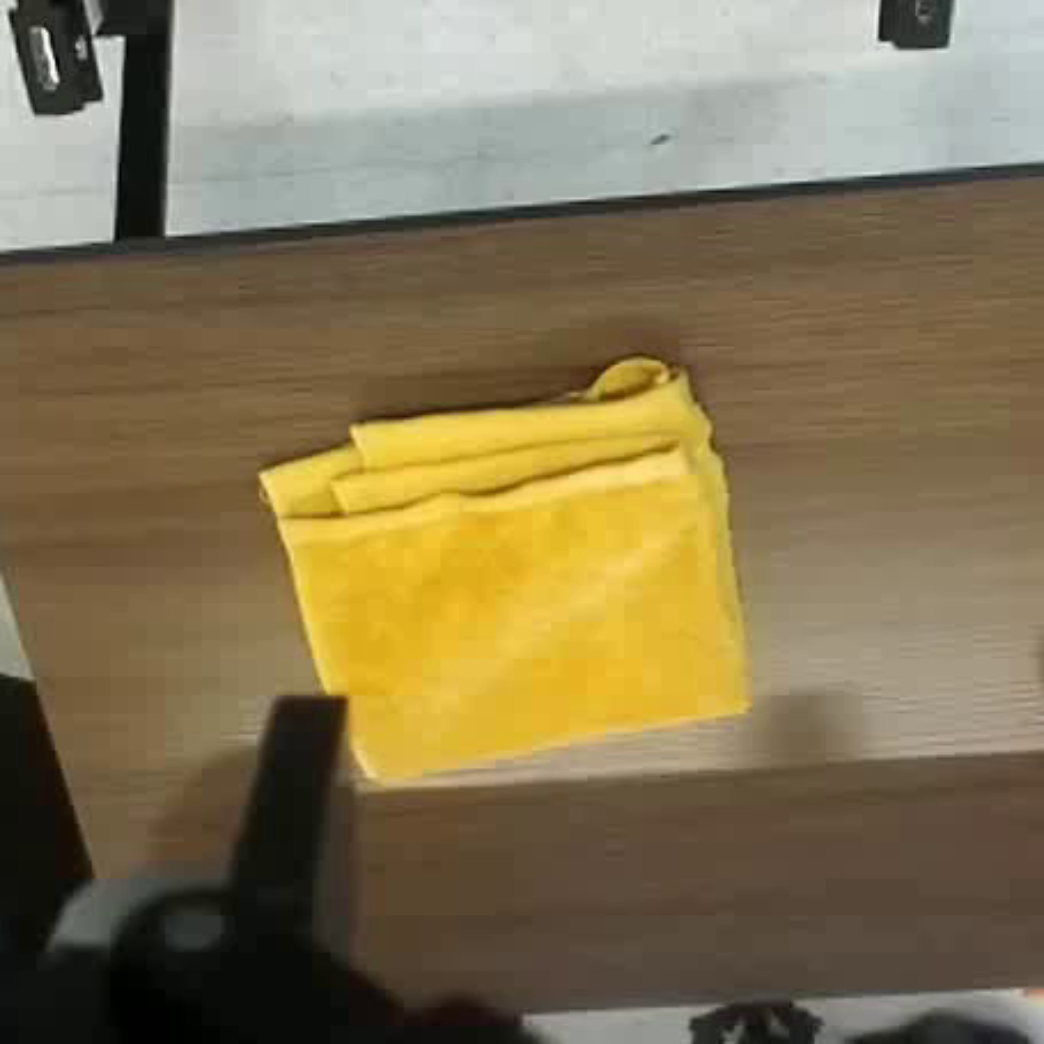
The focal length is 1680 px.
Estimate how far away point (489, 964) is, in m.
0.87
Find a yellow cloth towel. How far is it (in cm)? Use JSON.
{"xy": [505, 535], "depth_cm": 69.9}
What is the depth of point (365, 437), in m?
0.69
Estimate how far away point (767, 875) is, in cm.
83.3
